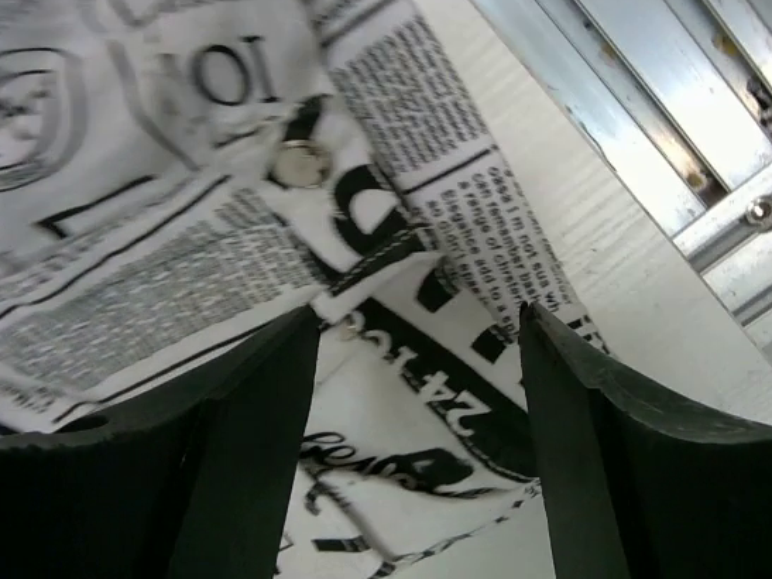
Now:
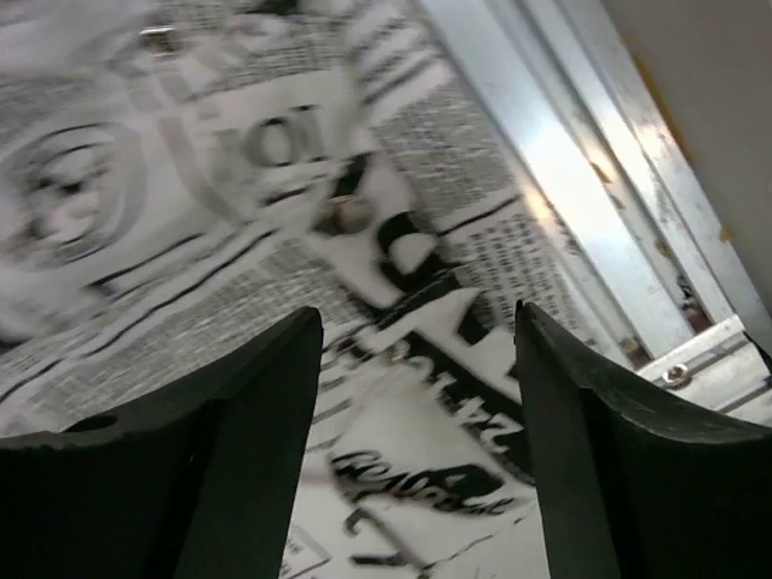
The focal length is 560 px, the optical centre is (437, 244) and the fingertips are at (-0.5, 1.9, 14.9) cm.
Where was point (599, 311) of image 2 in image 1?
[652, 138]
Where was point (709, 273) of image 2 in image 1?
out of view
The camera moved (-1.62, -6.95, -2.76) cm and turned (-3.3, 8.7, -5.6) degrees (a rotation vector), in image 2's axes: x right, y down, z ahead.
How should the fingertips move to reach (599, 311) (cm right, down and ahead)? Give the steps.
Match in image 1: (652, 138)
Lens distortion: small
Corrected for the turn = (652, 138) rotated by (3.3, -8.7, 5.6) degrees = (571, 127)
Disparity in y = 127 - 311 = -184 px
Pixels from centre = 127 - 244 = -117 px
Depth = (focal length * move down - pixels from centre * move ahead) / disparity = (560 * (-6.95) - (-117) * (-2.76)) / (-184) = (-3892 - 322.92) / (-184) = -4214.92 / (-184) = 22.9 cm
Right of the camera = (x - centre x) * depth / focal length = (599 - 437) * 22.9 / 560 = 6.6 cm
Down from the camera = (y - centre y) * depth / focal length = (311 - 244) * 22.9 / 560 = 2.7 cm
Offset = (right, down, depth) - fingertips = (6.6, 2.7, 22.9) - (-0.5, 1.9, 14.9) = (7.1, 0.8, 8.0) cm
Between the fingers? no
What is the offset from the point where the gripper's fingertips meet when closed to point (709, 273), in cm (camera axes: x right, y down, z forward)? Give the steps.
Match in image 1: out of view, so can't triangulate
Estimated depth ≈ 22.0 cm
Right of the camera = (x - centre x) * depth / focal length = (709 - 437) * 22.0 / 560 = 10.7 cm
Down from the camera = (y - centre y) * depth / focal length = (273 - 244) * 22.0 / 560 = 1.1 cm
Offset = (right, down, depth) - fingertips = (10.7, 1.1, 22.0) - (-0.5, 1.9, 14.9) = (11.2, -0.8, 7.1) cm
Between the fingers? no
